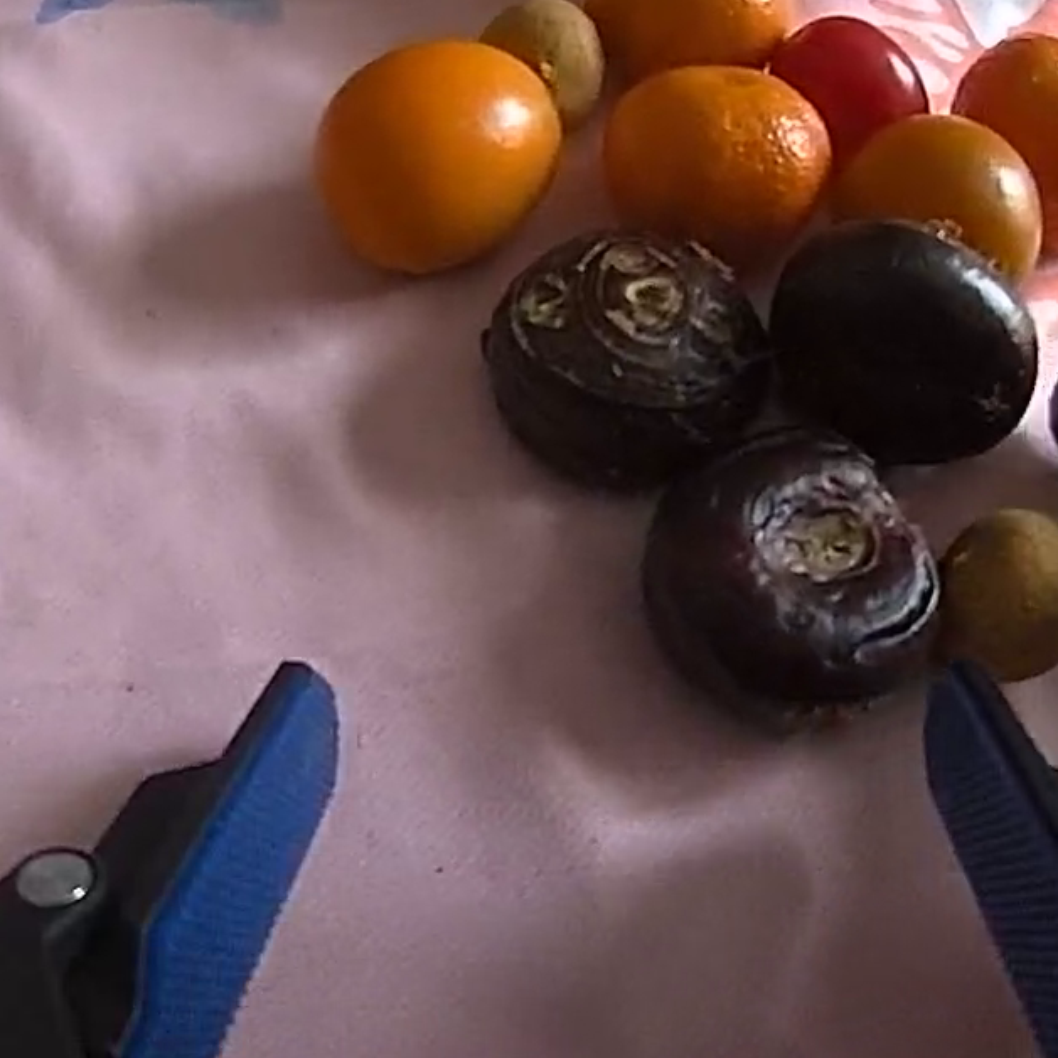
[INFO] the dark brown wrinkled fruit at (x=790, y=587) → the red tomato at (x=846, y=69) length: 10 centimetres
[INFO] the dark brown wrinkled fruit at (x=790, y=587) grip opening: 4 centimetres
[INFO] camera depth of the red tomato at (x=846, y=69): 18 centimetres
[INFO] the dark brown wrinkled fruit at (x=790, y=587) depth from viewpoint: 13 centimetres
